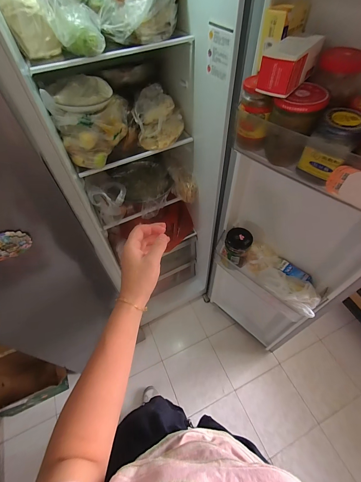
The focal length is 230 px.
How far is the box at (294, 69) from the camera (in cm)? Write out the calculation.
Edges: (256, 91), (324, 36)
Actual size ≈ 14.0 cm
Apparent size = √((324 − 256)² + (91 − 36)²) = 87 px
Distance = focal length × actual size / apparent size = 230 × 14.0 / 87 = 37.0 cm
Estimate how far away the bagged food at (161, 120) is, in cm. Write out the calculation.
Edges: (157, 83), (157, 150)
Actual size ≈ 22.1 cm
Apparent size = 150 − 83 = 67 px
Distance = focal length × actual size / apparent size = 230 × 22.1 / 67 = 75.9 cm
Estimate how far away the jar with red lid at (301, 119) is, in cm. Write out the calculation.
Edges: (314, 83), (271, 163)
Actual size ≈ 16.5 cm
Apparent size = √((314 − 271)² + (163 − 83)²) = 91 px
Distance = focal length × actual size / apparent size = 230 × 16.5 / 91 = 41.7 cm
